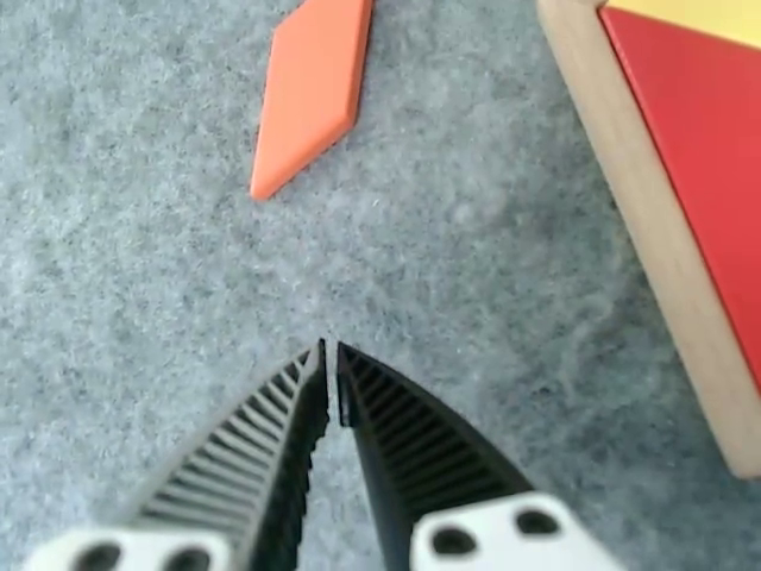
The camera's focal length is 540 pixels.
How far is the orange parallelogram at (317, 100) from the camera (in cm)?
15.5
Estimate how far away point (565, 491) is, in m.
0.130
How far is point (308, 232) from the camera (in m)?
0.150
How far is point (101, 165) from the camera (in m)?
0.170
